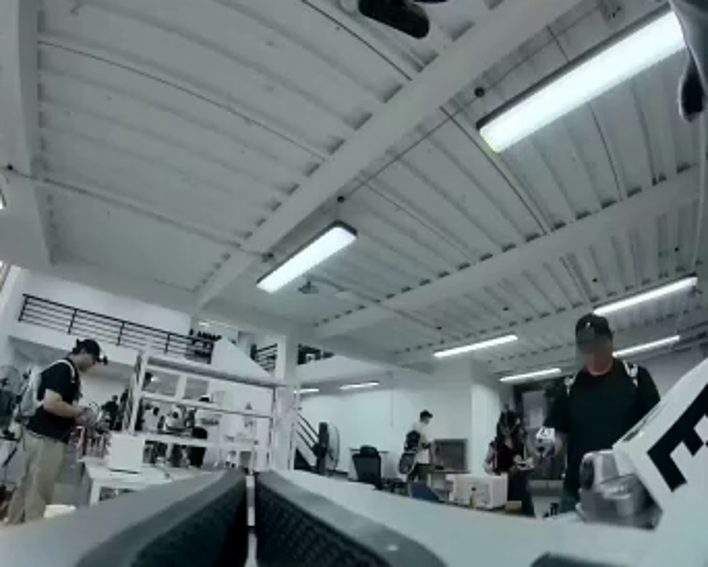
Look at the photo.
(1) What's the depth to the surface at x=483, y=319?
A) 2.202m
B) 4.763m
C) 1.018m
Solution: B
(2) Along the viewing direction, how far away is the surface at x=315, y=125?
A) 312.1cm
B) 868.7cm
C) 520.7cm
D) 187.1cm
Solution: D
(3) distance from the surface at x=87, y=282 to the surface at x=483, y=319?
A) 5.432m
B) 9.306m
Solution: A
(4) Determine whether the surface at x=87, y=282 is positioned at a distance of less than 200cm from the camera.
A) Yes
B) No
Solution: B
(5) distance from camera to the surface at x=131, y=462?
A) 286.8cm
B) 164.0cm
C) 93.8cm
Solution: B
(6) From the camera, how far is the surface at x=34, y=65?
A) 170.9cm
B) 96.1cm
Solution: B
